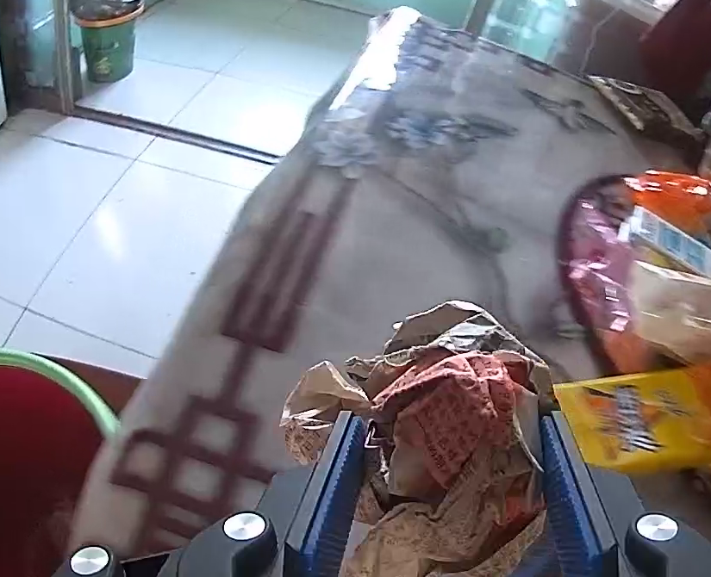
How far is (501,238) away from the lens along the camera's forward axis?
1.381ft

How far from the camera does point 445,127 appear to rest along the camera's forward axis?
514mm

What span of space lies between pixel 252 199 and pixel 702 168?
53.3 centimetres

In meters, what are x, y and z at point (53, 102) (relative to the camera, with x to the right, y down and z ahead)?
(-1.103, -0.645, 1.577)

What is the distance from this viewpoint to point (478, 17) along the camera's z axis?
112.9 cm

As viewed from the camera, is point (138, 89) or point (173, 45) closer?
point (138, 89)

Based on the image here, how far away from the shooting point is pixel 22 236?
1.25m

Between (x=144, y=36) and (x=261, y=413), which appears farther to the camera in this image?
(x=144, y=36)

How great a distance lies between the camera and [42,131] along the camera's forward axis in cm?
152.2

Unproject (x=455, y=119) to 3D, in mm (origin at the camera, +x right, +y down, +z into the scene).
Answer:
(101, -179, 530)

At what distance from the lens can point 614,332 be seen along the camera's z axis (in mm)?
306

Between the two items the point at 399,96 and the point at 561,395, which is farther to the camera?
the point at 399,96

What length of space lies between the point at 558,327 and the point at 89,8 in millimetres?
1892

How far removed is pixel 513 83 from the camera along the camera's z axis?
0.62m

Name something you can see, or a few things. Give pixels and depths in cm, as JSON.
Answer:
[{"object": "crumpled brown-and-red paper wad", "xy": [441, 406], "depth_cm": 10.1}]

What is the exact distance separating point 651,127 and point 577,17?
2.103 ft

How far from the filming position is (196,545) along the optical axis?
0.07 meters

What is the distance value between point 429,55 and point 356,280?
0.40 meters
